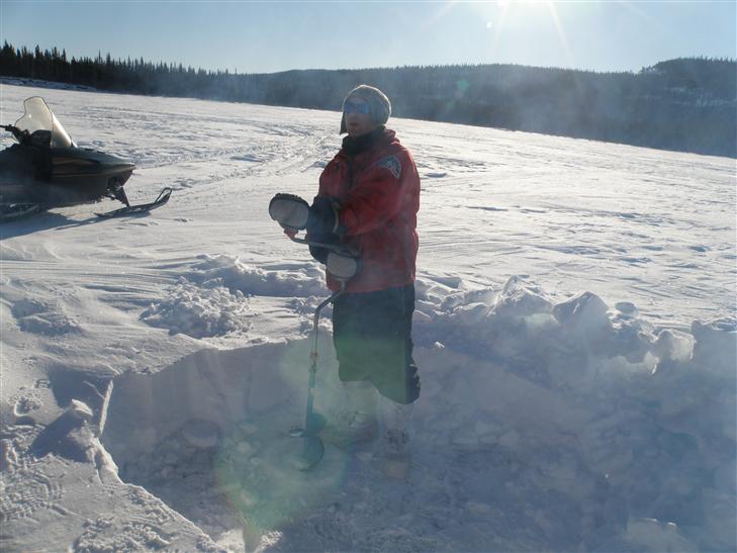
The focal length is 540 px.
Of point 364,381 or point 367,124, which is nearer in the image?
point 367,124

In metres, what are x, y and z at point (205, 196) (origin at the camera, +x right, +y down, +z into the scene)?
(-2.12, -1.04, 7.05)

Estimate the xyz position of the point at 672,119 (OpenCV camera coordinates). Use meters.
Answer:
(24.86, -12.80, 44.25)

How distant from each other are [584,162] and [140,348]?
13492mm

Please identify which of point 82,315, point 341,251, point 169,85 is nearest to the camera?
point 341,251

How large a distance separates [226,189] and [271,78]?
54.6 metres

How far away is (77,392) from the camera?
90.6 inches

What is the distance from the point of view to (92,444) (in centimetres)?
204

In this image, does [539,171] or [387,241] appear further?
[539,171]

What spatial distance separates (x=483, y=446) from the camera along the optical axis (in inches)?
104

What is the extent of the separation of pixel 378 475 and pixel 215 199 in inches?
208

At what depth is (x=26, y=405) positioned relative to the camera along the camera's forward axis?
2.15 metres

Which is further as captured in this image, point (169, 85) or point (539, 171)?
point (169, 85)

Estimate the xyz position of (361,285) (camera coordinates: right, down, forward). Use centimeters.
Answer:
(-3, 4, 216)

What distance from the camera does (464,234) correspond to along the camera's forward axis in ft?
19.3

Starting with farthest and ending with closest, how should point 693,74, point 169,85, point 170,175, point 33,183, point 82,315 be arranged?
point 693,74, point 169,85, point 170,175, point 33,183, point 82,315

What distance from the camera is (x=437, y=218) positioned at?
6.57 meters

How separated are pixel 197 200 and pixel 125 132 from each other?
6320mm

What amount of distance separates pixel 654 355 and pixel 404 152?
1.68 metres

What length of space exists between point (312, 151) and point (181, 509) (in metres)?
10.3

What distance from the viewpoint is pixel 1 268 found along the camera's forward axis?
375 cm

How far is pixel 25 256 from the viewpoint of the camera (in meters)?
4.12

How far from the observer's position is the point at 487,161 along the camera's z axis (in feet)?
40.8
